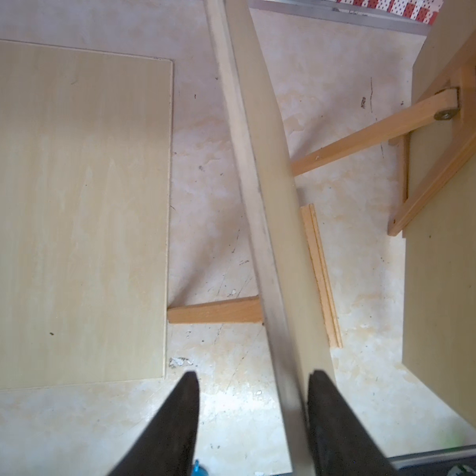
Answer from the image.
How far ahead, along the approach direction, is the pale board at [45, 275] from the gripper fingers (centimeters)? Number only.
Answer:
23.4
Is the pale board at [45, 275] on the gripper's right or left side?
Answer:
left
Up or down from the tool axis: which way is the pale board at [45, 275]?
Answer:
down
